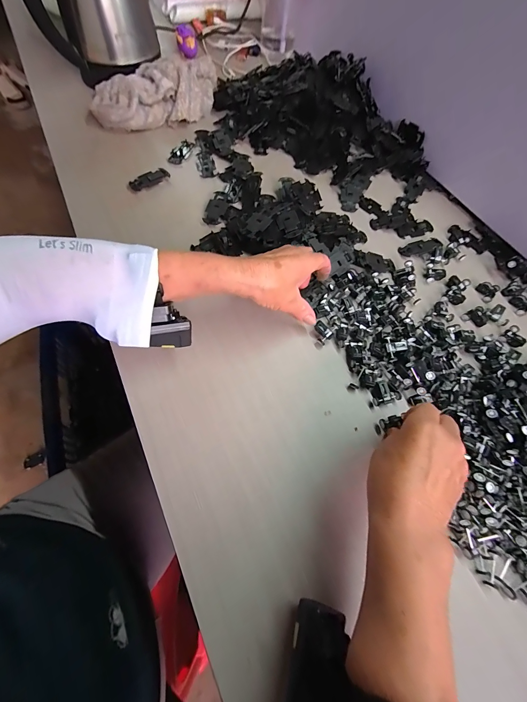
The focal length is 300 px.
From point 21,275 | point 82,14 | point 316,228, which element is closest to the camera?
point 21,275

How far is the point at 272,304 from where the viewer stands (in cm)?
32.0

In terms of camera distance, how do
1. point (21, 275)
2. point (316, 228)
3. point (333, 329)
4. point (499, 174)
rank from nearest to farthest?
point (21, 275)
point (333, 329)
point (316, 228)
point (499, 174)

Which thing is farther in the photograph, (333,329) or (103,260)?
(333,329)

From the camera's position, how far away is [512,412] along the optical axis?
326 millimetres

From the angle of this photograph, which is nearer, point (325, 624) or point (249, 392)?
point (325, 624)

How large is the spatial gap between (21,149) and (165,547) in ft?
6.797

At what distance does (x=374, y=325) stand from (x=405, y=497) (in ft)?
0.708

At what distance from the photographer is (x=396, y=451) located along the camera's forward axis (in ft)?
0.797

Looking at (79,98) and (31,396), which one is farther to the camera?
(31,396)

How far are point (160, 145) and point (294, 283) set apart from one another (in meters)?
0.400

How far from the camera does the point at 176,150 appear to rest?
0.508 m

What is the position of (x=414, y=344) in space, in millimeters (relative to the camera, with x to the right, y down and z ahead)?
(186, -8, 369)

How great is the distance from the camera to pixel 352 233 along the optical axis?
45.3 centimetres

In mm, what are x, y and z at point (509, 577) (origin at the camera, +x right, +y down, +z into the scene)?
(225, 208, 274)

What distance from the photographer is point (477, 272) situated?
0.454m

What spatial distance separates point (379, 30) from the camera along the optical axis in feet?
2.332

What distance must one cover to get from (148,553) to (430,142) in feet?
3.103

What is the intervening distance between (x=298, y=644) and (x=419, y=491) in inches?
5.62

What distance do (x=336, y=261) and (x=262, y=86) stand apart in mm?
396

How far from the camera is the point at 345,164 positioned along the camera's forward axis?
530mm

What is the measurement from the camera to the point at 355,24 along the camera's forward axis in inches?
27.51

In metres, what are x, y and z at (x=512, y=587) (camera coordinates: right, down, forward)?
(0.222, 0.211, 0.268)
